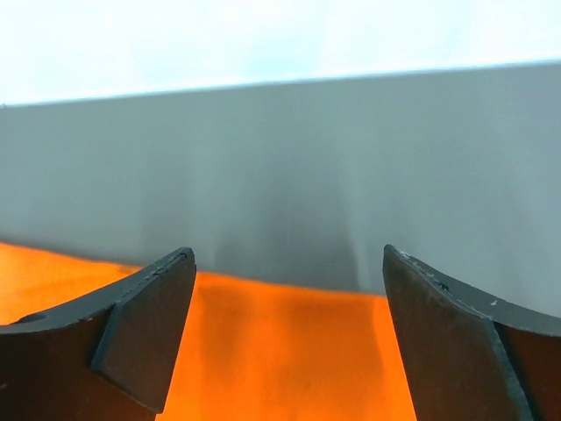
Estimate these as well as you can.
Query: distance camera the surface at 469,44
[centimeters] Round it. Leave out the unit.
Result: 21
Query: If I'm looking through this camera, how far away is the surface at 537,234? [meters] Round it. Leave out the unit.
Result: 0.18
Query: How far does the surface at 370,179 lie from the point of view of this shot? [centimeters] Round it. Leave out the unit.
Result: 19
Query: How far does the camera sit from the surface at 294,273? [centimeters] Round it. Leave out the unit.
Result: 17
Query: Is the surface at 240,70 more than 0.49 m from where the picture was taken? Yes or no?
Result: no
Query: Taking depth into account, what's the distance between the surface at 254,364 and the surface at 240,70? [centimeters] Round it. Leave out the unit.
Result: 16
